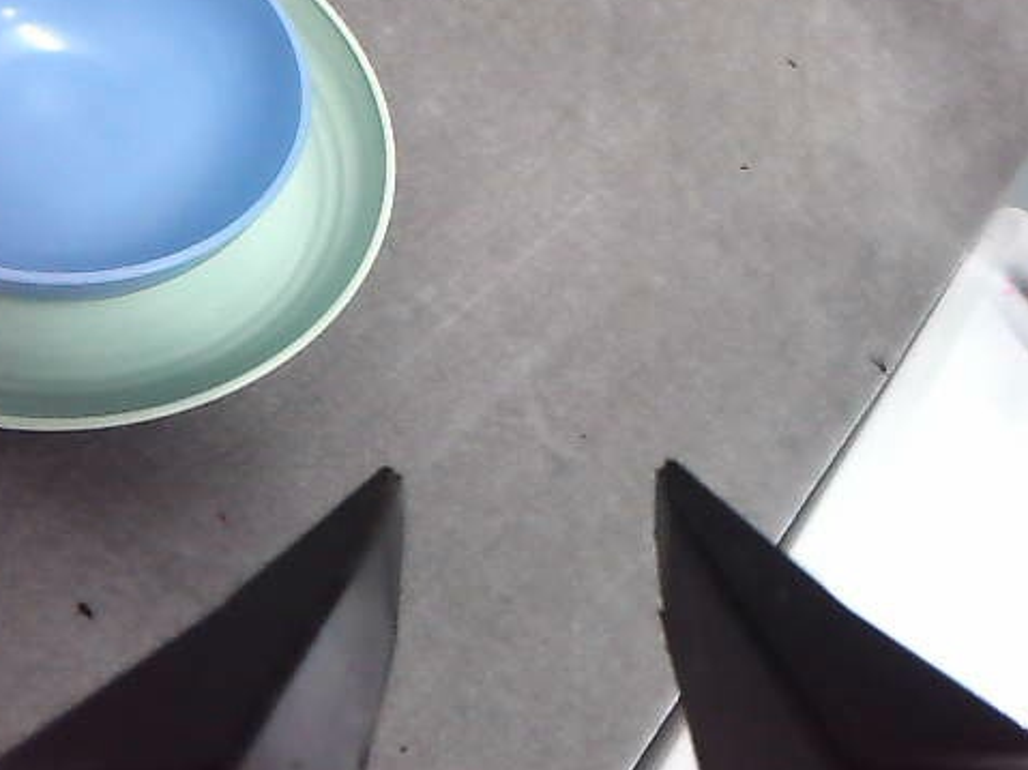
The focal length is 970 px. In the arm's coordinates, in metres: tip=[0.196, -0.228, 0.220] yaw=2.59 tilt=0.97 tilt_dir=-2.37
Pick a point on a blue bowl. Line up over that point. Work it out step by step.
Blue bowl: pixel (71, 86)
Where the gripper would land: (306, 712)
Gap right in the image: about -0.103 m
Gap up in the image: about 0.179 m
Image right, in the arm's axes = (cos(yaw), sin(yaw)) = (cos(2.59), sin(2.59)) = (-0.852, 0.524)
Image up, in the arm's axes = (-sin(yaw), cos(yaw)) = (-0.524, -0.852)
Move = gap right * image right + gap up * image up = -0.103 * (-0.852, 0.524) + 0.179 * (-0.524, -0.852) = (-0.006, -0.206) m
Target = tip + move = (0.196, -0.228) + (-0.006, -0.206) = (0.190, -0.434) m
Length of the move = sqrt((-0.006)^2 + (-0.206)^2) = 0.206 m
Lined up already (within 0.02 m)? 0.206 >= 0.02, so no
